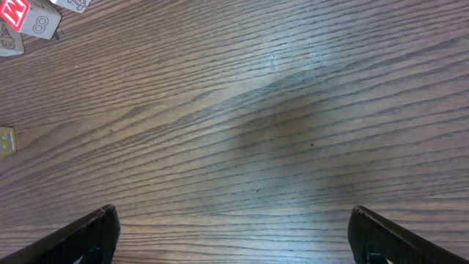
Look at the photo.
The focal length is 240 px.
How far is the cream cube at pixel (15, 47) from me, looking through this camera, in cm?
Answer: 25.7 cm
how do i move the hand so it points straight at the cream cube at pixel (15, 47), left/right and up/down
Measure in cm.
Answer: 23.7 cm left, 4.7 cm up
